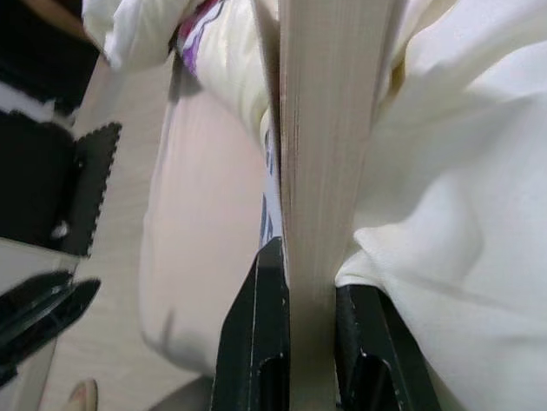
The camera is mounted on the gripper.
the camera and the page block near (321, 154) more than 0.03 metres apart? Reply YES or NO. YES
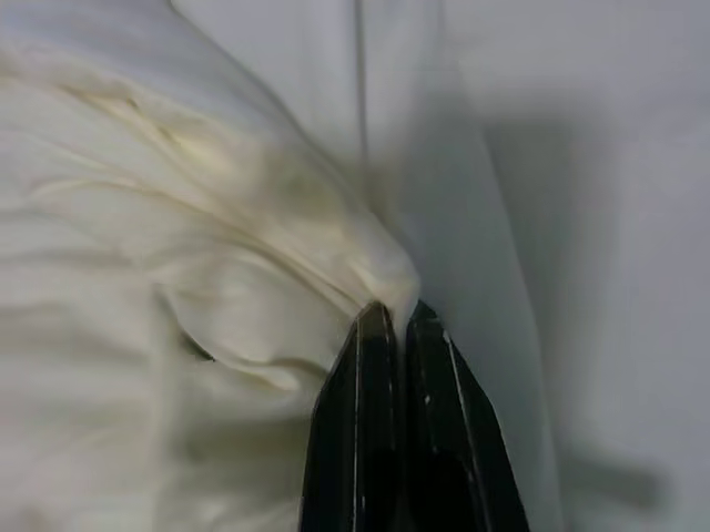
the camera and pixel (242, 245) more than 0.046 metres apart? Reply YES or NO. YES
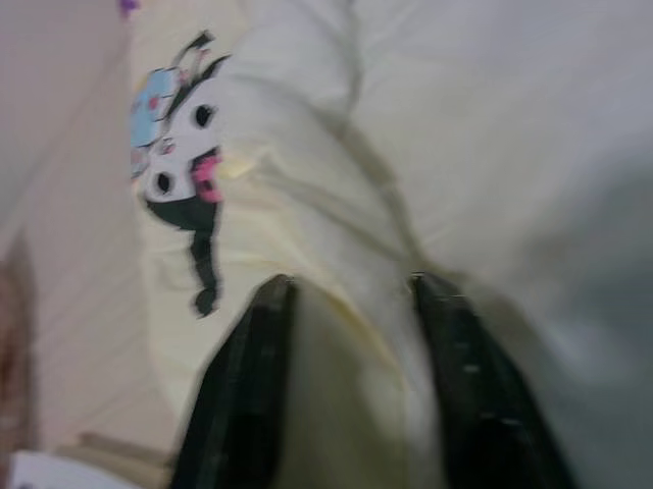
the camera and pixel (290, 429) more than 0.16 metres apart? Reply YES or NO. NO
